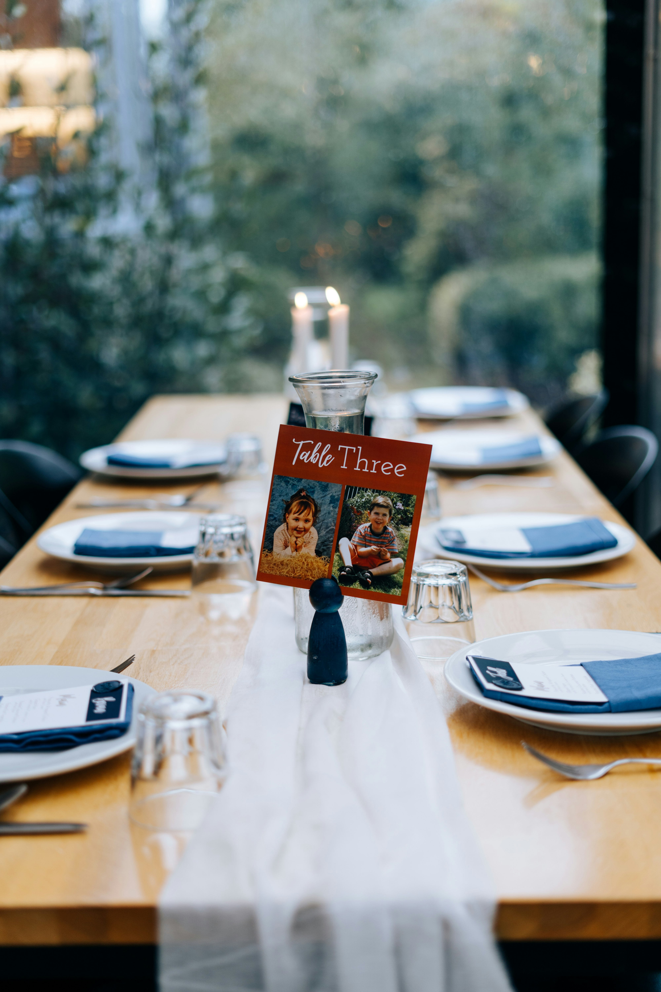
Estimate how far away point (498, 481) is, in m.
1.949
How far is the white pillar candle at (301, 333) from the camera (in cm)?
193.8
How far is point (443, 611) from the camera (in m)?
1.089
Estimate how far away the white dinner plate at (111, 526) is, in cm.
158.2
